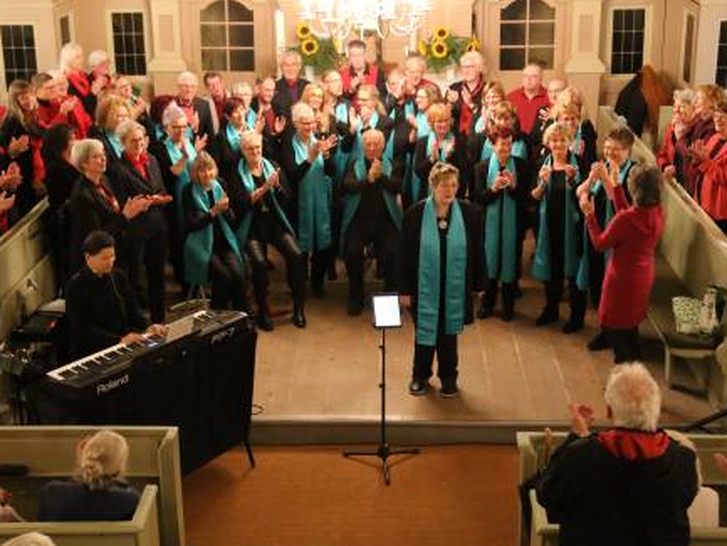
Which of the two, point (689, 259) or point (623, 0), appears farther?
point (623, 0)

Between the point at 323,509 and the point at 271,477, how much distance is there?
476 millimetres

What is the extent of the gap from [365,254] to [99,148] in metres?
2.64

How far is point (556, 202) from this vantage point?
7.79m

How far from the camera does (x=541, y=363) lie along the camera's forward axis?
741 centimetres

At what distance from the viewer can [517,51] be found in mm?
12509

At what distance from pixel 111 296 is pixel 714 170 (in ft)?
13.6

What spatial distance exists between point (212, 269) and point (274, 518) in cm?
226

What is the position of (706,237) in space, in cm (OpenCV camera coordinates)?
(219, -23, 716)

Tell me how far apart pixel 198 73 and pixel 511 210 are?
231 inches

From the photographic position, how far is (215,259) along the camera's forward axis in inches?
304

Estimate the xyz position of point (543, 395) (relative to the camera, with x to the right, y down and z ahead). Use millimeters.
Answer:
(1118, 763, 6981)

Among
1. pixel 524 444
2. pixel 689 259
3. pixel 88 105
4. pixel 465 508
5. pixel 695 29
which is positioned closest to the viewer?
pixel 524 444

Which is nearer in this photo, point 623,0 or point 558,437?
point 558,437

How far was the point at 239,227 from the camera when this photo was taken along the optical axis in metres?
7.95

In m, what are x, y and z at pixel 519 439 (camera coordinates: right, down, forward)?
(0.67, 0.71, 4.79)

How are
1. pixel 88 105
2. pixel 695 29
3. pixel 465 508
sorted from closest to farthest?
pixel 465 508 < pixel 88 105 < pixel 695 29

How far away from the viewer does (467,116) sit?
9468 mm

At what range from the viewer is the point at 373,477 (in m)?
6.30

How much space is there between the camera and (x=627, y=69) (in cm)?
1265

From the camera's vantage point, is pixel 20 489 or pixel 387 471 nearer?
pixel 20 489

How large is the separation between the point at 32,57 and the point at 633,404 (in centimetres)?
982

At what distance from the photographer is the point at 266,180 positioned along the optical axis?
7.85m
